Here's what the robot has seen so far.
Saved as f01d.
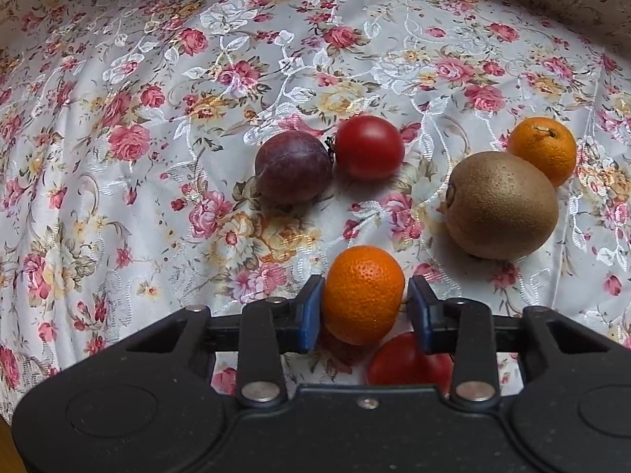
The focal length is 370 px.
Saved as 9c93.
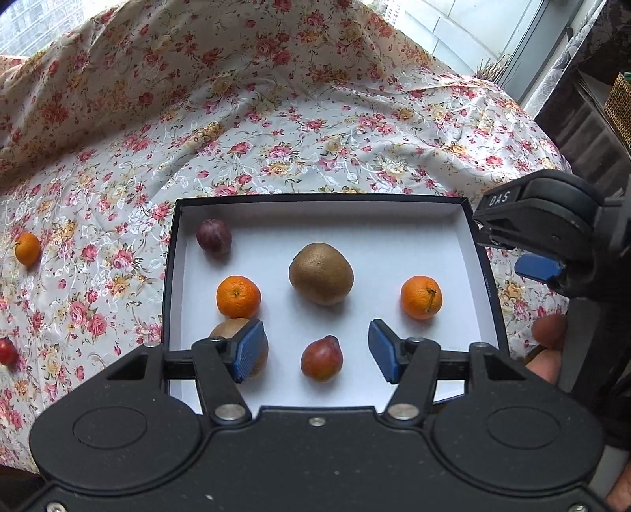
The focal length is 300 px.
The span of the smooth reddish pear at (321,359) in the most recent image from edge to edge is 38 millimetres.
